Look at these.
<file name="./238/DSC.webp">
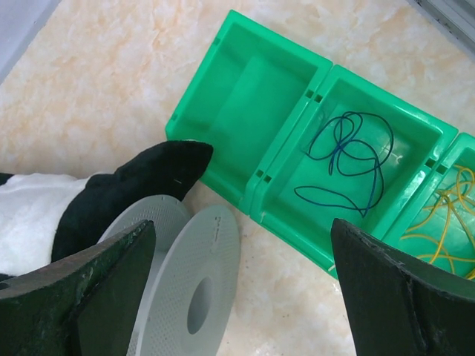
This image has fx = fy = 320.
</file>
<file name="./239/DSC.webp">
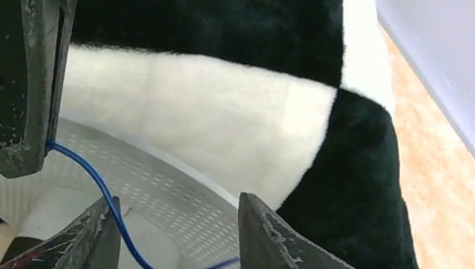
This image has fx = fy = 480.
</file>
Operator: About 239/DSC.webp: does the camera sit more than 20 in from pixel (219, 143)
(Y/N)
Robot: N
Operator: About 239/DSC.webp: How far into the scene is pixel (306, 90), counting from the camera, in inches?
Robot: 10.2
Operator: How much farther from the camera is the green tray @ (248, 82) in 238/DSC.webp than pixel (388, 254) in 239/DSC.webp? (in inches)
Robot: 3.3
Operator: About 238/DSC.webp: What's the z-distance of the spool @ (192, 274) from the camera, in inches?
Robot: 11.1
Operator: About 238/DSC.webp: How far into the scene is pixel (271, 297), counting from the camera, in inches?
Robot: 15.5
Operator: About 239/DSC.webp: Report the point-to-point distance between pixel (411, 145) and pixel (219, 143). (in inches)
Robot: 13.3
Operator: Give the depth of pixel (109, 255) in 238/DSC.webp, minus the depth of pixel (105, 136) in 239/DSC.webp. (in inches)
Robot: -2.7
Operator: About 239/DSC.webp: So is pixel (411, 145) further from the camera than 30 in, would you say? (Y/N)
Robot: N
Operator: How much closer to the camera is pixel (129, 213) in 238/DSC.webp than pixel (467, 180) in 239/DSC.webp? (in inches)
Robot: 10.6
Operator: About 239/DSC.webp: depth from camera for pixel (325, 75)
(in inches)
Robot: 10.4
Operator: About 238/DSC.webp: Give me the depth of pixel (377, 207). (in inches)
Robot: 13.2
